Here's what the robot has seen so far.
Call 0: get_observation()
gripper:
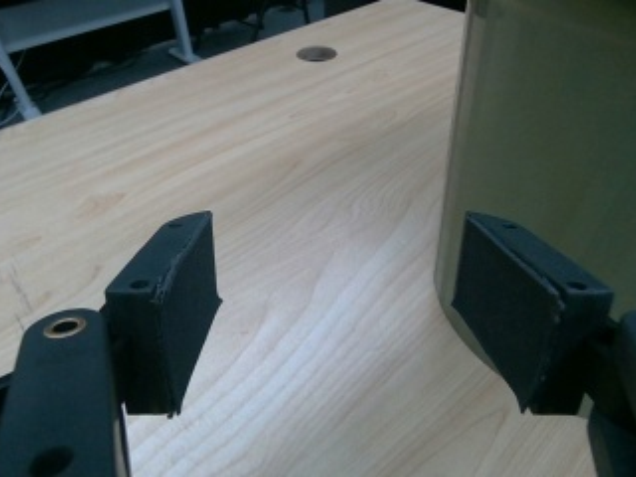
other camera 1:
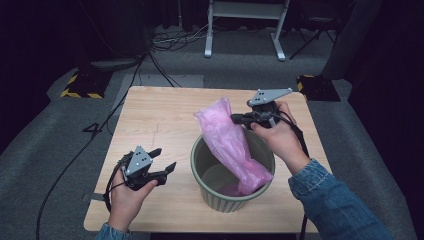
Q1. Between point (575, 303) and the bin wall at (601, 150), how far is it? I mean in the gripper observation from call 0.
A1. About 80 mm

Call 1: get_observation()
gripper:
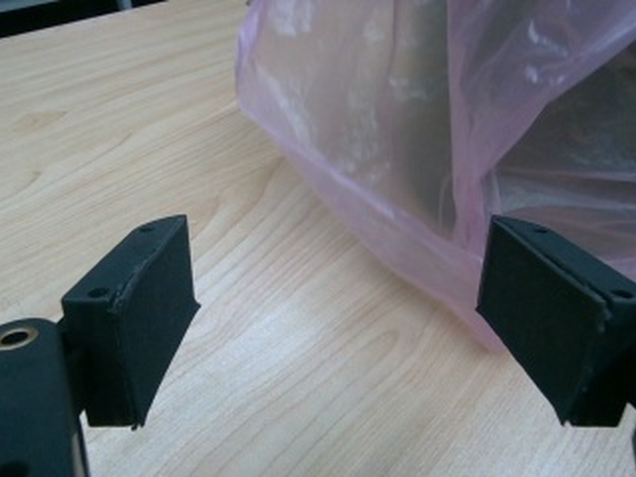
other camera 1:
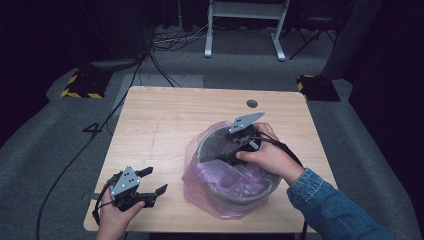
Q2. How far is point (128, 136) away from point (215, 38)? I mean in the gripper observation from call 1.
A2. About 191 mm

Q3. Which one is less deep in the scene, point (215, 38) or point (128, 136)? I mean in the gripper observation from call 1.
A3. Point (128, 136)

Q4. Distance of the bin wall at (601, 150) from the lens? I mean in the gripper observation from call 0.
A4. About 130 mm

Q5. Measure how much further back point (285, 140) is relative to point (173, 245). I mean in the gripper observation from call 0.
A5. About 300 mm

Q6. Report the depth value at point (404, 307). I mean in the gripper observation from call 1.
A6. About 206 mm

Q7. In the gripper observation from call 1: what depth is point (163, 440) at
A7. About 156 mm

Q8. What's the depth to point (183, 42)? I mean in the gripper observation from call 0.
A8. About 1981 mm

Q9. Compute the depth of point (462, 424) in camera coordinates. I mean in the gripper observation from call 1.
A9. About 167 mm

